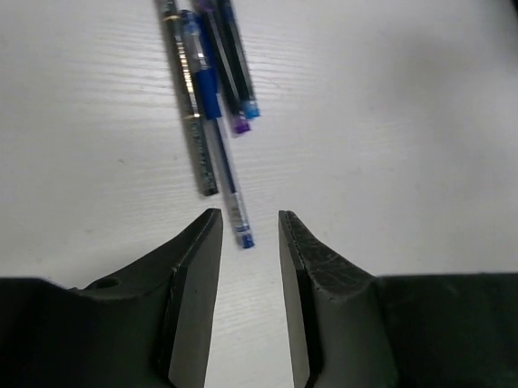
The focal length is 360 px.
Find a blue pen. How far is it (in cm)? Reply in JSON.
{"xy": [202, 73], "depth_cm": 20.9}
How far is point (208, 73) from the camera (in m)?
0.21
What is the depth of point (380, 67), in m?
0.28
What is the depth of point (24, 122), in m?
0.17
